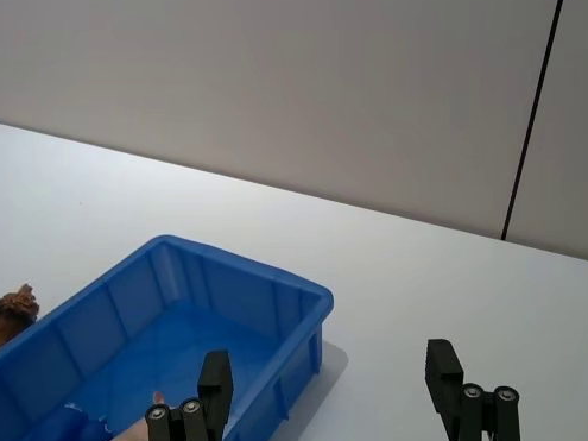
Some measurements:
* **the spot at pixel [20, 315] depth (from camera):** 387 mm
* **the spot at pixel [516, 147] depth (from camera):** 456 mm
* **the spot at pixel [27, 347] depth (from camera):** 326 mm
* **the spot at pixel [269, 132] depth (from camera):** 601 mm
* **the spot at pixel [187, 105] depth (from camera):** 644 mm
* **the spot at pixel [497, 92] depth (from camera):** 440 mm
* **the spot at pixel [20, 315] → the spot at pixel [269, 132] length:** 344 mm
